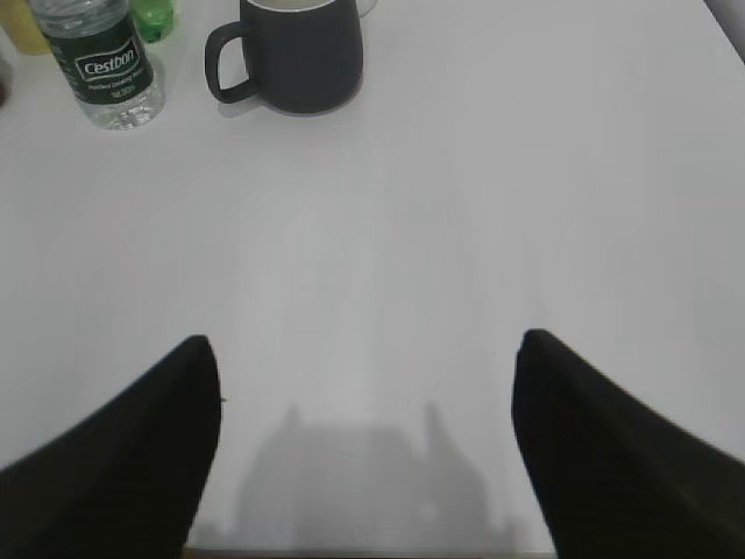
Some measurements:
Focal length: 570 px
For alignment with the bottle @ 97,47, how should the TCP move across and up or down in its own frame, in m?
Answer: 0.168 m left, 0.044 m up
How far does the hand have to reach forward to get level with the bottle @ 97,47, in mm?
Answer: about 294 mm
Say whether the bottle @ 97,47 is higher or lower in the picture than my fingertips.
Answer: higher
